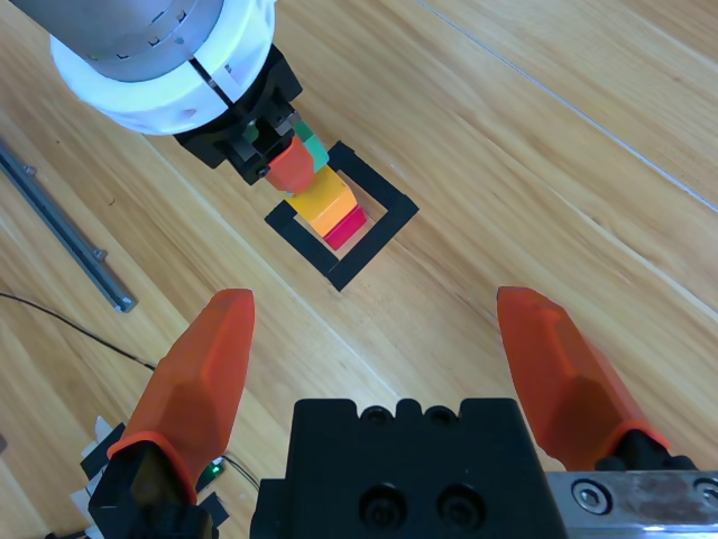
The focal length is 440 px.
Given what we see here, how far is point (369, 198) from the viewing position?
1.310 ft

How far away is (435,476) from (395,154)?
36.4 centimetres

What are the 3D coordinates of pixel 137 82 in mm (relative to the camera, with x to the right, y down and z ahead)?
(-84, -74, 165)

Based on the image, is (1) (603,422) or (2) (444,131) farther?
(2) (444,131)

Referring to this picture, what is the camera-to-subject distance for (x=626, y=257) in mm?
353

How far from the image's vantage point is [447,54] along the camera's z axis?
0.410 meters

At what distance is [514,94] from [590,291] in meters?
0.185

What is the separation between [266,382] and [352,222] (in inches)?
6.25

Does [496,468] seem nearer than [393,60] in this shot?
Yes

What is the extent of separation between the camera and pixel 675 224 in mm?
351

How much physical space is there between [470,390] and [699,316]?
0.608ft

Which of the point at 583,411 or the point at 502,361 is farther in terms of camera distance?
the point at 502,361

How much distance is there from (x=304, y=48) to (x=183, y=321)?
29.2cm

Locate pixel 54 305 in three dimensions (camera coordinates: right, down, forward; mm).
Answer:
(-305, 27, 436)

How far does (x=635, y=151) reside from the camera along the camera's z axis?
0.366 m

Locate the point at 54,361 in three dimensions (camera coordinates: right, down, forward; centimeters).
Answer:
(-29.9, 8.0, 42.7)

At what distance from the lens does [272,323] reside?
0.396 meters

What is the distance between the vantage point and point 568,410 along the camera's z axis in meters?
0.104

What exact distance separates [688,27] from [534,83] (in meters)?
0.134

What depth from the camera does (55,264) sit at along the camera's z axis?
1.457ft

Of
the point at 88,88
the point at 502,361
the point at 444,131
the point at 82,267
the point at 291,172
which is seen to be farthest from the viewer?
the point at 82,267

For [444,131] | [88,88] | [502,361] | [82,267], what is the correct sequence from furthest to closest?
1. [82,267]
2. [444,131]
3. [502,361]
4. [88,88]

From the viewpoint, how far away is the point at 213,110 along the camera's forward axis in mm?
174
